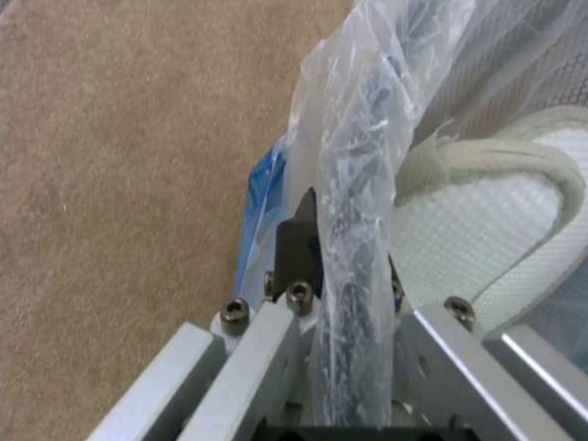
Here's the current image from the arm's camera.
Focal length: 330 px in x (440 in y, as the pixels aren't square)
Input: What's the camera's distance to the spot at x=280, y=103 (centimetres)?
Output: about 45.0cm
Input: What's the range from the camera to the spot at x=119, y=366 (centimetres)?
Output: about 32.1cm
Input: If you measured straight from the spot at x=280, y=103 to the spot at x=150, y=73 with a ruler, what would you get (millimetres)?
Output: about 167mm
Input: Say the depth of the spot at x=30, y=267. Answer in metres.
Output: about 0.313m
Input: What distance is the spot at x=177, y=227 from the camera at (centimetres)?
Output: about 36.8cm
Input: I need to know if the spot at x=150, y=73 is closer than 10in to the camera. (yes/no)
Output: no
